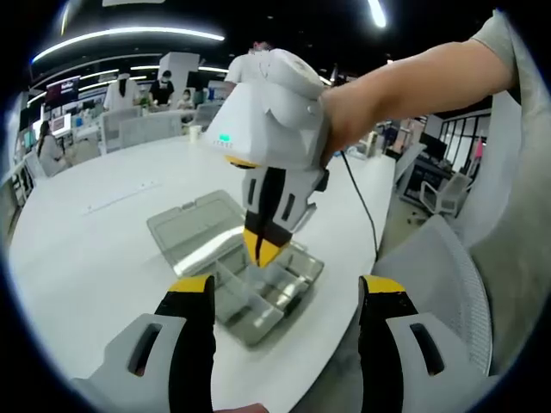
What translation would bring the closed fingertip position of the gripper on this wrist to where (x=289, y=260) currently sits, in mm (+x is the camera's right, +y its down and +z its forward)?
(14, 47, 160)

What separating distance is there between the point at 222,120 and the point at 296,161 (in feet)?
0.17

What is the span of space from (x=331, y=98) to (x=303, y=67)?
69 mm

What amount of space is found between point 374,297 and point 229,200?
298mm

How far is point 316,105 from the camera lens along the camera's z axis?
0.284ft

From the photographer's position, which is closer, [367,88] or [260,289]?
[367,88]

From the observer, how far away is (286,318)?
21.2cm

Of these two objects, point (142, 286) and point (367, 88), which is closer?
point (367, 88)

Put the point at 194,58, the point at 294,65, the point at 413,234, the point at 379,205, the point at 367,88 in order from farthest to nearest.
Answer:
1. the point at 194,58
2. the point at 379,205
3. the point at 413,234
4. the point at 367,88
5. the point at 294,65

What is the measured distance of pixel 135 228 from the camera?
11.49 inches

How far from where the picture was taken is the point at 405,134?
13.142ft

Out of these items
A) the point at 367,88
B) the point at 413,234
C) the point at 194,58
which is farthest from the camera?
the point at 194,58

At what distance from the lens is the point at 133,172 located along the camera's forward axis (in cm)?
49.7

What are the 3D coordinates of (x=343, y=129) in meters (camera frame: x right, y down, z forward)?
(0.052, -0.060, 0.142)

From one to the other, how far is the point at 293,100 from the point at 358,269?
0.32 meters

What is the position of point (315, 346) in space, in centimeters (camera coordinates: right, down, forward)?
(4.3, 19.1, 17.9)

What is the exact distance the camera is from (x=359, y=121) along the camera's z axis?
0.14 meters

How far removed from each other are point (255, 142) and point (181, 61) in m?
5.27

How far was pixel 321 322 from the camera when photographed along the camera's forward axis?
21.3cm

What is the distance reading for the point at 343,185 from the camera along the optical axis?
0.65 metres

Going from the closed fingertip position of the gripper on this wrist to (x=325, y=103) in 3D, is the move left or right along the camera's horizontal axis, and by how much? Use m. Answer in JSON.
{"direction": "right", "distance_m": 0.039}

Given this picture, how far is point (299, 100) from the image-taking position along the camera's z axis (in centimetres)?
8.0

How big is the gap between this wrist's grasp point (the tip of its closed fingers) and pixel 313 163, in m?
0.08

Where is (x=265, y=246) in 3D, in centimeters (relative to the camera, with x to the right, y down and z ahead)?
(-1.7, 4.7, 18.1)

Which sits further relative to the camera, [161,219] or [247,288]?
[161,219]

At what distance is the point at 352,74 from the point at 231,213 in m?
5.21

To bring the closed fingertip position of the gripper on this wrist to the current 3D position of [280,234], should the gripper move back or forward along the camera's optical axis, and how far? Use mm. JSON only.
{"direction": "forward", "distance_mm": 47}
